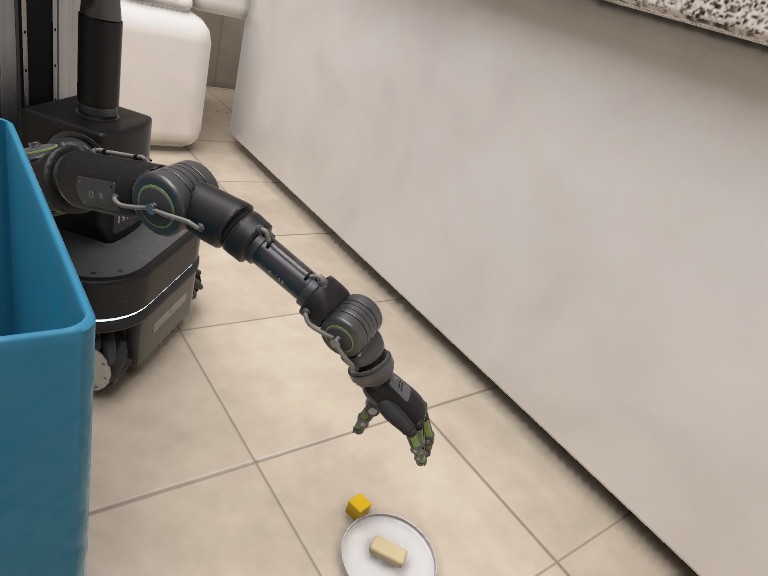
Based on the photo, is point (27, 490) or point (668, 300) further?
point (668, 300)

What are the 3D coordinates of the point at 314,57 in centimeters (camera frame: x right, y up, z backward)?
(-22.1, 73.4, -180.9)

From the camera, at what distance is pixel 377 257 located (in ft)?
5.43

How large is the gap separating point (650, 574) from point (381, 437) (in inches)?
21.82

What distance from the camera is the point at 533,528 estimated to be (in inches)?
41.79

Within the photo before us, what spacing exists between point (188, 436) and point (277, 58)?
1444 millimetres

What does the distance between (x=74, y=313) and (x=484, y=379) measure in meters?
1.11

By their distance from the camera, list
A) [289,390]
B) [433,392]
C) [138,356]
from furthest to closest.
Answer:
[433,392], [289,390], [138,356]

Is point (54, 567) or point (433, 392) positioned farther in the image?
point (433, 392)

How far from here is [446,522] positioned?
3.339 feet

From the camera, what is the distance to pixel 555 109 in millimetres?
1149

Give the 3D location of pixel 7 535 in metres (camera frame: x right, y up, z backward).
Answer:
(-0.322, -0.212, -0.486)

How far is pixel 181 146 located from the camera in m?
2.20

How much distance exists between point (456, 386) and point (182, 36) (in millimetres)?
1493

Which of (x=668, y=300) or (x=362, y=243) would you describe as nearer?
(x=668, y=300)

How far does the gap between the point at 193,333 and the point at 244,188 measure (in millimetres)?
886

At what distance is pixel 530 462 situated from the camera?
1.21m

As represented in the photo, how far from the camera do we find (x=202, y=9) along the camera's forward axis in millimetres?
2044

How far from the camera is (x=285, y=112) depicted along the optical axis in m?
1.98

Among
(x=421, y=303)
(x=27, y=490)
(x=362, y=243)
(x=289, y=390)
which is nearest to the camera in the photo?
(x=27, y=490)

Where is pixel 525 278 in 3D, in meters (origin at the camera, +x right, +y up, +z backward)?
(0.311, 0.021, -1.249)

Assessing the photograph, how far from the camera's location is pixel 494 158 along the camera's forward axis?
1283 millimetres

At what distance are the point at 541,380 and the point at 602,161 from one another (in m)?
0.48
